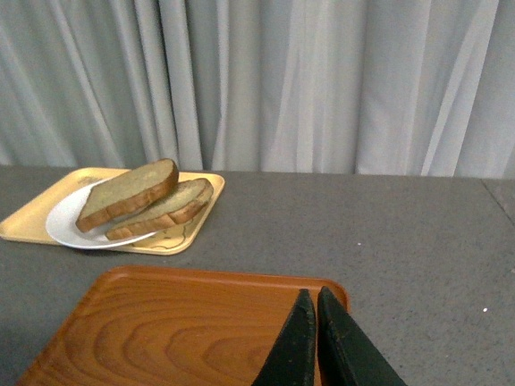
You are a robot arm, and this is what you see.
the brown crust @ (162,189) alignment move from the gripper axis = 7.0 in to the left, 5.5 in down
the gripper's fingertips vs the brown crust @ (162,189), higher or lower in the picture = lower
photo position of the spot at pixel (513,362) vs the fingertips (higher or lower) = lower
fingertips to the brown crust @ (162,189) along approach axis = 14.2 in
